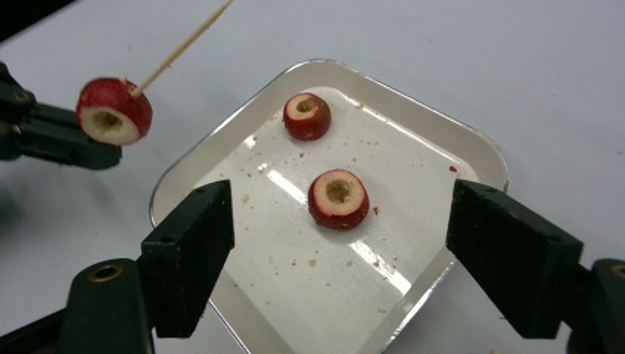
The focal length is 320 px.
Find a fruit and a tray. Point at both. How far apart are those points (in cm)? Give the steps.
Fruit: at (336, 192), depth ≈ 16.2 cm
Tray: at (322, 291), depth ≈ 15.3 cm
Offset in the image plane ≈ 4.8 cm
Depth offset = 16.2 - 15.3 = 0.9 cm
Distance = sqrt(offset in the image plane^2 + depth offset^2) = sqrt(4.8^2 + 0.9^2) = 4.9 cm
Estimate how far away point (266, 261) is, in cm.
16.6
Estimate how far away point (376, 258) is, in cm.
15.5
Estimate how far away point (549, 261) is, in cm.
6.4
